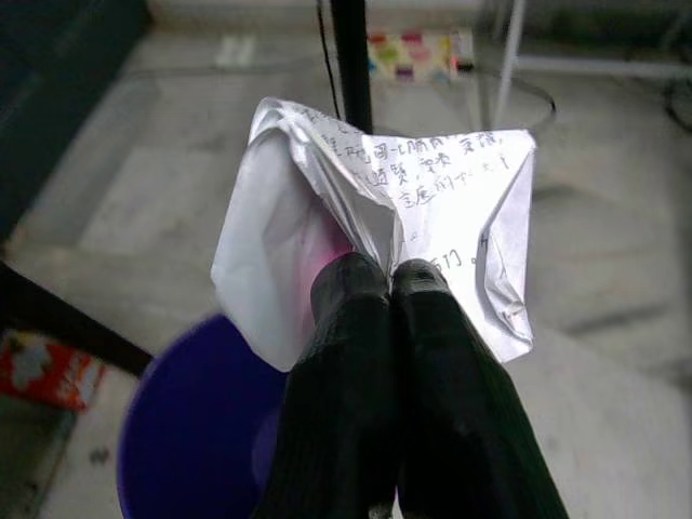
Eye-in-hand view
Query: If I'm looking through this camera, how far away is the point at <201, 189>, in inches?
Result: 36.8 in.
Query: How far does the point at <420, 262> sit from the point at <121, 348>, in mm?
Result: 605 mm.
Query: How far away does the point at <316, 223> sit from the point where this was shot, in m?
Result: 0.109 m.
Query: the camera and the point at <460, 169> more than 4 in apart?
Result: Yes.
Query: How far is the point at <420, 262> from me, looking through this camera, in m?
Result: 0.100 m.
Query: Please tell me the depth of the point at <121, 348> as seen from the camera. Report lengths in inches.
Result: 23.6 in.
